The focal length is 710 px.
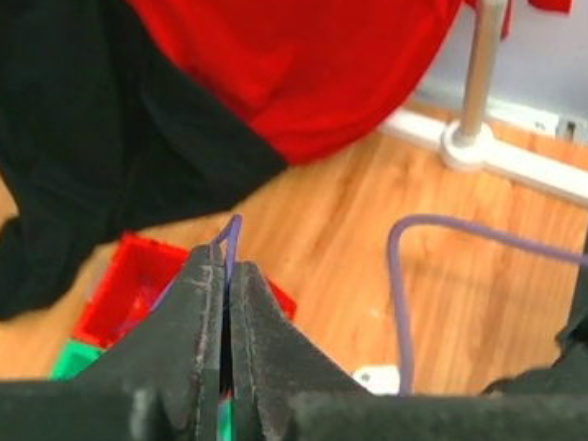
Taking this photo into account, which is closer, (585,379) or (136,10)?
(585,379)

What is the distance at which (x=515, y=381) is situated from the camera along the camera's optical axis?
1.413 feet

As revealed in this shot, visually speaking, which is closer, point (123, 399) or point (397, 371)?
point (123, 399)

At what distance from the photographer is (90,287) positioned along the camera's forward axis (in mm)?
753

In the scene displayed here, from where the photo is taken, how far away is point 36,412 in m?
0.033

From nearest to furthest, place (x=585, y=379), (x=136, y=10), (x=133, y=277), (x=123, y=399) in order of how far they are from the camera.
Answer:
(x=123, y=399)
(x=585, y=379)
(x=136, y=10)
(x=133, y=277)

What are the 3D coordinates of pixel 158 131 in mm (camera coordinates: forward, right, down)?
(772, -152, -98)

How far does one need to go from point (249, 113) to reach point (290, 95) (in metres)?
0.053

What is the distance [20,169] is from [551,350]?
55.2 centimetres

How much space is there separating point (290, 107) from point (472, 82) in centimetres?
20.9

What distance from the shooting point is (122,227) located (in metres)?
0.778

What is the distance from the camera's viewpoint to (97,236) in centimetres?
74.0

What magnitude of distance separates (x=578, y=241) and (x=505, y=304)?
4.50 inches

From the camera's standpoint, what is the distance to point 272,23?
757mm

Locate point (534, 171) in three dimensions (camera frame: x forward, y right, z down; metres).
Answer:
(0.806, 0.264, -0.055)

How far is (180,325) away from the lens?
0.332 feet

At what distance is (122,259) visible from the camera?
68.7cm

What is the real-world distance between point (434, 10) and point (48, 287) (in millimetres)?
468

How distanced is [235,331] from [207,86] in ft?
2.232

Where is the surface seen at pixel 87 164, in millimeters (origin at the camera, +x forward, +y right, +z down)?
(729, -219, -59)

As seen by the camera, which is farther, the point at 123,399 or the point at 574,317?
the point at 574,317

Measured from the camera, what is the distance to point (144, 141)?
0.781 m

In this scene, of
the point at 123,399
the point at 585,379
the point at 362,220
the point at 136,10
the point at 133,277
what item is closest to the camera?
the point at 123,399
